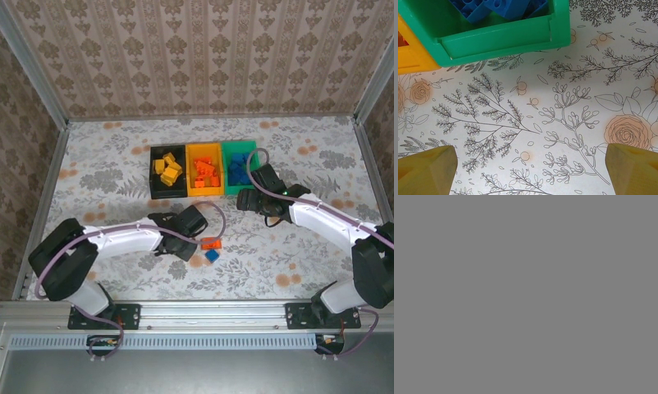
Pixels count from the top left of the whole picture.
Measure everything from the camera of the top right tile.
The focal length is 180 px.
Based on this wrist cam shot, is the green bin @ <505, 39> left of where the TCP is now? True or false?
true
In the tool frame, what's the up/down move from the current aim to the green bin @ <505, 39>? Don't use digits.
four centimetres up
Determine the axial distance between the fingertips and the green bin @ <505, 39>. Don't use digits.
eight centimetres
